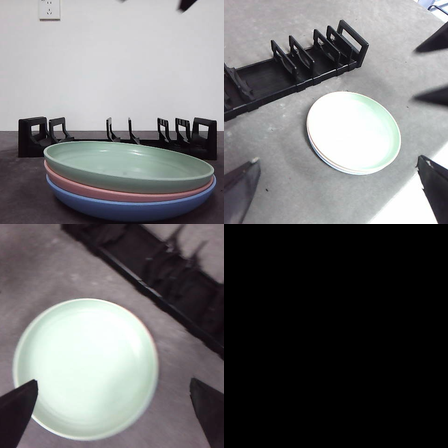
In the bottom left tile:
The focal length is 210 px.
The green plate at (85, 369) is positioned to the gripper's left.
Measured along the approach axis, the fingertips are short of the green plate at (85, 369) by 0.18 meters.
